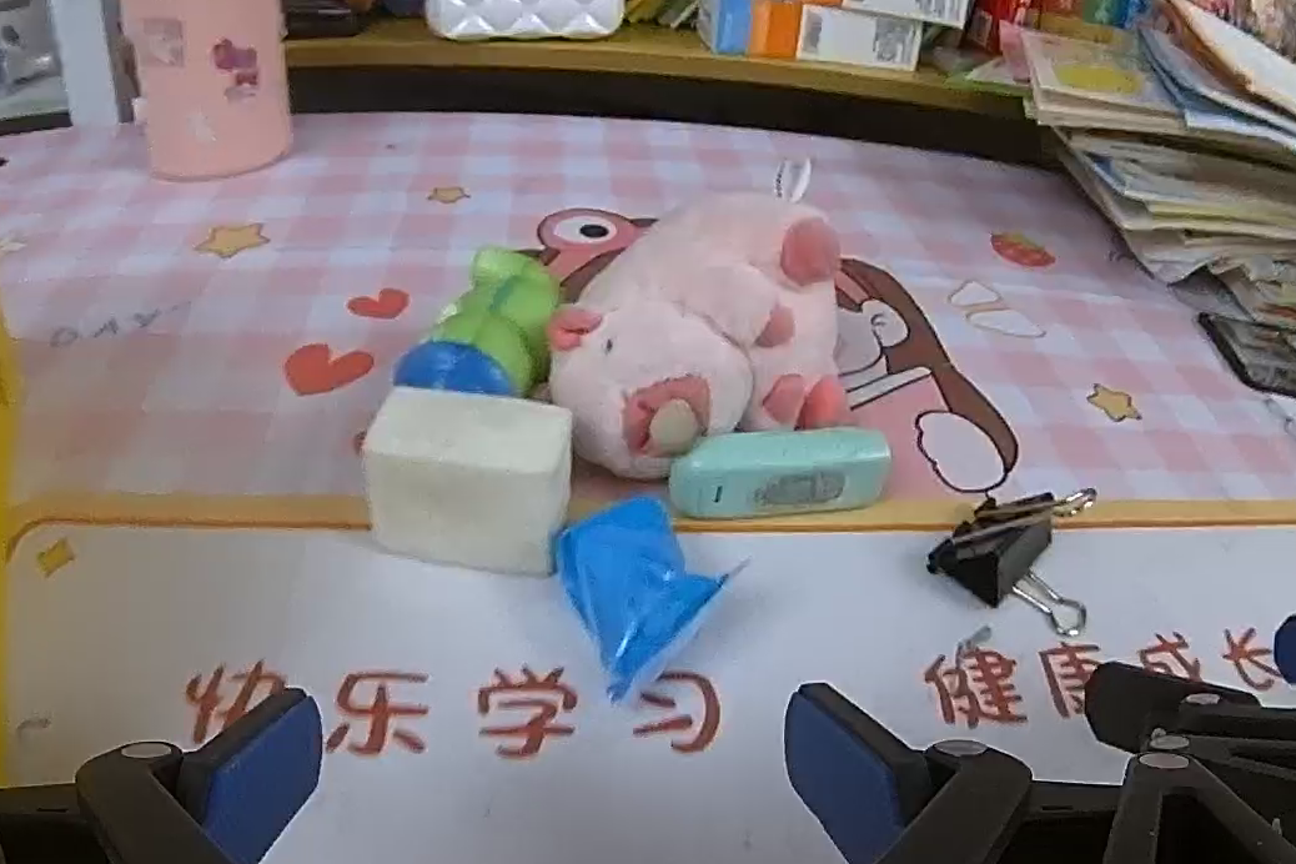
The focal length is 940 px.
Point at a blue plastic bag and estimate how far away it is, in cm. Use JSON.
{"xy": [643, 594], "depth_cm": 23.5}
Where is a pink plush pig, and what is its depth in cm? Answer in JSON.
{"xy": [697, 328], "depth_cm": 27.1}
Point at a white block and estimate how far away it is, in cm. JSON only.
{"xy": [463, 476], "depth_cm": 24.5}
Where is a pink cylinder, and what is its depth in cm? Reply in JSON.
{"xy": [204, 30], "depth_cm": 41.7}
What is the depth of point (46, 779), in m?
0.202
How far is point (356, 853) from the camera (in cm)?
19.7
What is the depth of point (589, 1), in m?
0.537
